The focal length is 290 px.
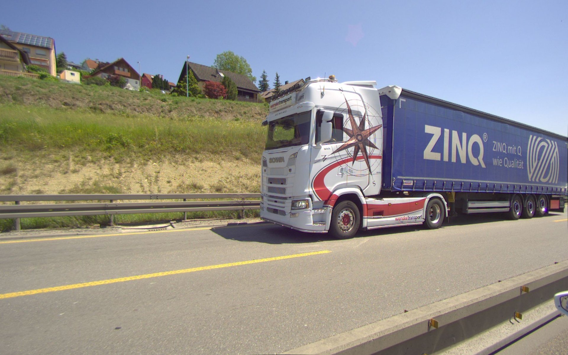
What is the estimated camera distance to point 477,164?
420 inches

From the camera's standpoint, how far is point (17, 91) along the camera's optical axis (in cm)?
2654

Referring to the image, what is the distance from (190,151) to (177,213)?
22.9 ft

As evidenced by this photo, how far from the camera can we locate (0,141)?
11755mm

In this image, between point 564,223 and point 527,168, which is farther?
point 527,168

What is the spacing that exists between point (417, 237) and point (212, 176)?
402 inches

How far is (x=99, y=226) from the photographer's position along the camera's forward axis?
26.0ft

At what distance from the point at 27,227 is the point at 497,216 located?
16251mm

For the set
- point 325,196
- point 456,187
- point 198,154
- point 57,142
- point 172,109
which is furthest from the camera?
point 172,109

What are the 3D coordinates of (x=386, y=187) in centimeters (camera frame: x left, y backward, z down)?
(-282, -819, 21)

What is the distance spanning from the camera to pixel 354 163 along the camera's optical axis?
24.7 feet

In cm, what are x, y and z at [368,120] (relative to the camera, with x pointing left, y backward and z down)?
(-219, -778, -151)

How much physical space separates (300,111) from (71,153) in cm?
1066

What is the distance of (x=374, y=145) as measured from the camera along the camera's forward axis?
792 centimetres

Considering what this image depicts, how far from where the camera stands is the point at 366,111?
7808mm

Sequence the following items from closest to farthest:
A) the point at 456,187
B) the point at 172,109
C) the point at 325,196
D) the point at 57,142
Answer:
the point at 325,196, the point at 456,187, the point at 57,142, the point at 172,109

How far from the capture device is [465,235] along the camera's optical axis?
26.2ft

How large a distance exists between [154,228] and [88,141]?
7.96 m

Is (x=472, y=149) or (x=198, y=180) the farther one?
(x=198, y=180)

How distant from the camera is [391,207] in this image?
27.1 ft

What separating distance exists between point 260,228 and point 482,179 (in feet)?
28.4

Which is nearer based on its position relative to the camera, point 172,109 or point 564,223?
point 564,223

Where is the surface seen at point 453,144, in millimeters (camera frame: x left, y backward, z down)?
(-5623, -9814, -1136)
